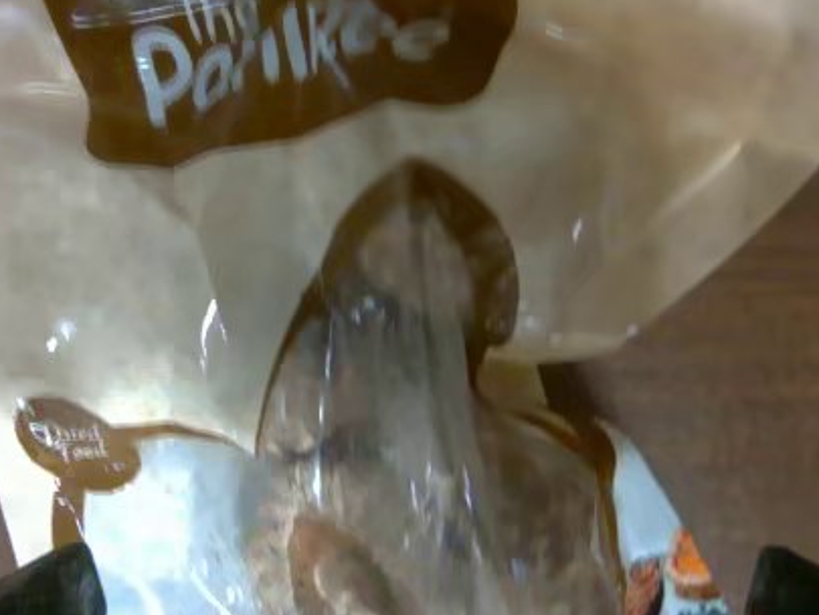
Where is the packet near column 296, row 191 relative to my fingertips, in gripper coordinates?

2.0 cm to the left, 5.0 cm up and 2.9 cm forward

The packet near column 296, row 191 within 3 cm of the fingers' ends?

No

